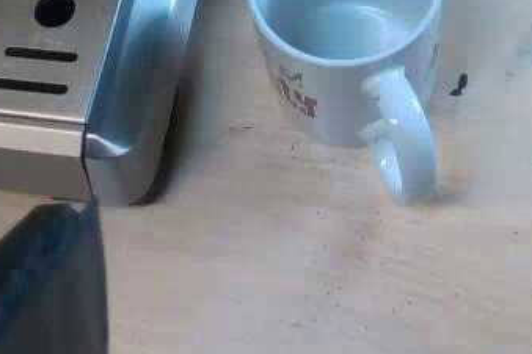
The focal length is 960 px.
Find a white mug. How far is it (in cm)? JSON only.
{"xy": [342, 11], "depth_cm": 46.8}
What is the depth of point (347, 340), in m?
0.42
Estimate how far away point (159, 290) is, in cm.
43.5
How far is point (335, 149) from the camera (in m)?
0.46
